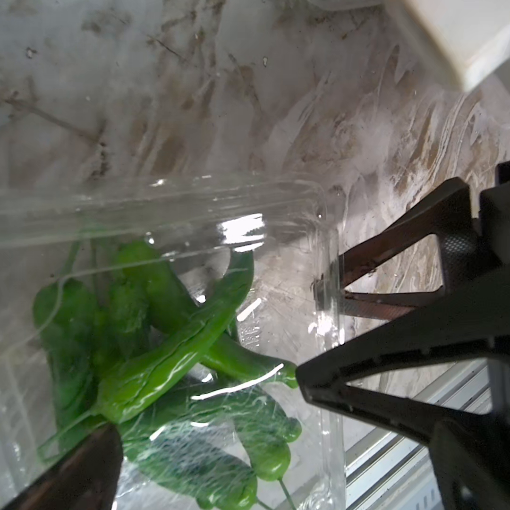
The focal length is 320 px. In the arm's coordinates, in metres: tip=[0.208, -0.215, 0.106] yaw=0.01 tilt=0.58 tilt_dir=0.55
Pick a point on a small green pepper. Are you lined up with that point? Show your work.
Small green pepper: at (243, 364)
Spot straight below the gripper: (223, 363)
Gap right in the image ~ 0.009 m
Gap up in the image ~ -0.003 m
Image right, in the arm's axes = (cos(yaw), sin(yaw)) = (cos(0.01), sin(0.01)) = (1.000, 0.010)
Image up, in the arm's axes = (-sin(yaw), cos(yaw)) = (-0.010, 1.000)
Move = gap right * image right + gap up * image up = 0.009 * (1.000, 0.010) + (-0.003) * (-0.010, 1.000) = (0.009, -0.003) m
Target = tip + move = (0.208, -0.215) + (0.009, -0.003) = (0.217, -0.218) m
Length of the move = sqrt(0.009**2 + (-0.003)**2) = 0.009 m
Lined up (within 0.02 m)? 0.009 < 0.02, so yes
